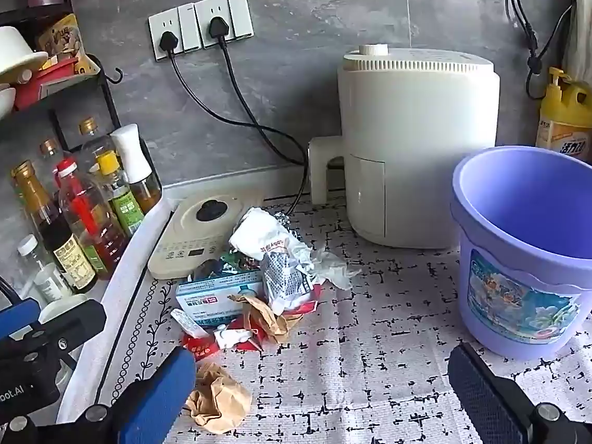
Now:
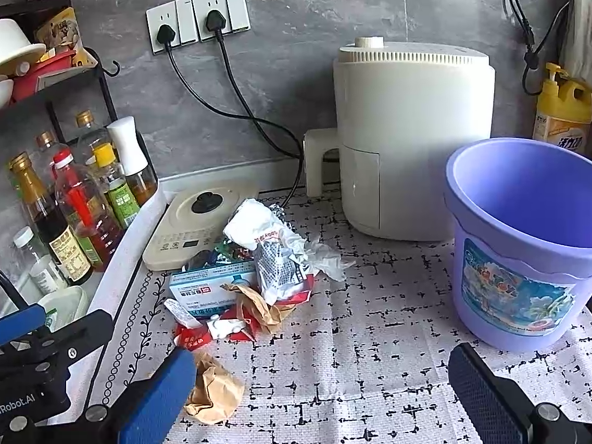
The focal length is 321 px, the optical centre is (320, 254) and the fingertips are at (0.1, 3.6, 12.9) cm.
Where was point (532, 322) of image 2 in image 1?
[538, 331]
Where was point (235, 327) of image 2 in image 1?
[242, 336]
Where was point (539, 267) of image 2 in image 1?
[544, 278]
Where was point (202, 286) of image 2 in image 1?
[209, 295]
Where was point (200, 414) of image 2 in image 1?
[208, 424]
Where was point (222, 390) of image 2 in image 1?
[230, 400]
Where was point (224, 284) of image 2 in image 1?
[231, 295]
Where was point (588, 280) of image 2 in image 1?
out of view
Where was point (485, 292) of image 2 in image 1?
[491, 302]
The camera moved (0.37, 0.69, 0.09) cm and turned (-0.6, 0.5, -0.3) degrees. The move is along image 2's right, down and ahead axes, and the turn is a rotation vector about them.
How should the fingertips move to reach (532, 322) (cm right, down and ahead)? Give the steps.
Same point in image 1: (538, 331)
Lens distortion: too large to triangulate
Estimated depth ≈ 23.3 cm
Right of the camera ≈ 18.8 cm
Down from the camera ≈ 6.0 cm
From the fingertips = (right, down, depth) - fingertips = (18.8, 6.0, 23.3) - (0.1, 3.6, 12.9) = (18.7, 2.4, 10.4) cm
Between the fingers? no
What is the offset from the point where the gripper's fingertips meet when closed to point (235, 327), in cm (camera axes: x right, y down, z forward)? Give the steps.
Same point in image 1: (242, 336)
Lens distortion: small
With the camera's turn undone = (242, 336) rotated by (0.6, -0.5, 0.3) degrees = (239, 332)
Parallax in y = 332 - 327 = 5 px, too small to triangulate
Estimated depth ≈ 34.2 cm
Right of the camera ≈ -9.4 cm
Down from the camera ≈ 8.0 cm
From the fingertips = (right, down, depth) - fingertips = (-9.4, 8.0, 34.2) - (0.1, 3.6, 12.9) = (-9.5, 4.4, 21.3) cm
Between the fingers? no
